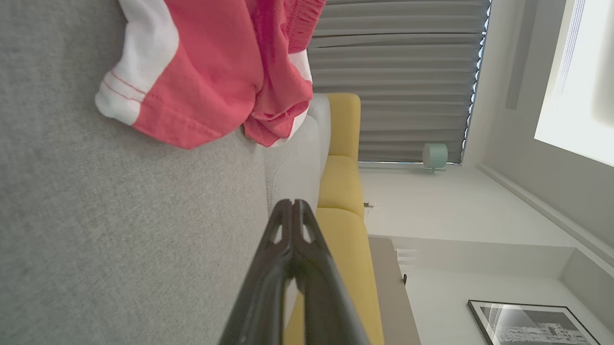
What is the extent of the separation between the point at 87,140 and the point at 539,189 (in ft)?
11.018

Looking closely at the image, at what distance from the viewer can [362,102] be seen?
3.576 metres

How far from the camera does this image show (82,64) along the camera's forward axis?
0.377ft

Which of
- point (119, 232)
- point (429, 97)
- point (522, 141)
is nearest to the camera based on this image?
point (119, 232)

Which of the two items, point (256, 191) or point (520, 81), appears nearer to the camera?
point (256, 191)

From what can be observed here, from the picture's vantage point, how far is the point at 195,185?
0.202 meters

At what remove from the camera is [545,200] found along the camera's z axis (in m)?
2.510

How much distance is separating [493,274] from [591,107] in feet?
4.822

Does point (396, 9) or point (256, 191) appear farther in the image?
point (396, 9)

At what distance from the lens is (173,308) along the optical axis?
0.176 metres

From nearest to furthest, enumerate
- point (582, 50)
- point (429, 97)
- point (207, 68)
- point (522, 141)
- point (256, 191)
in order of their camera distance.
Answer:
point (207, 68) → point (256, 191) → point (582, 50) → point (522, 141) → point (429, 97)

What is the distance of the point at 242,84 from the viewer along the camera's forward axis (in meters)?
0.183

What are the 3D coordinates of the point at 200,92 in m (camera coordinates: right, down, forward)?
(-0.055, -0.041, 0.140)

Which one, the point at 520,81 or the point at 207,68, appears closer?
the point at 207,68

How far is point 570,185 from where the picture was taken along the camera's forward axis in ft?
7.447

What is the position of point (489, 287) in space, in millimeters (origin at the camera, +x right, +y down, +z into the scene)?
(1260, 797, 1894)

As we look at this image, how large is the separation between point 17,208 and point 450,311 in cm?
207.7

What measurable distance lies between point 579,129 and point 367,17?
2.313 metres

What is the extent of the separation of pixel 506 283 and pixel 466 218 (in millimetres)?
557

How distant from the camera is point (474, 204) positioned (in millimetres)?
2544

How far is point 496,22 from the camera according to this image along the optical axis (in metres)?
3.126

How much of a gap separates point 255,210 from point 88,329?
24.0 cm

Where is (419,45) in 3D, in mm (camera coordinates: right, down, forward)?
(1304, -1477, 3319)
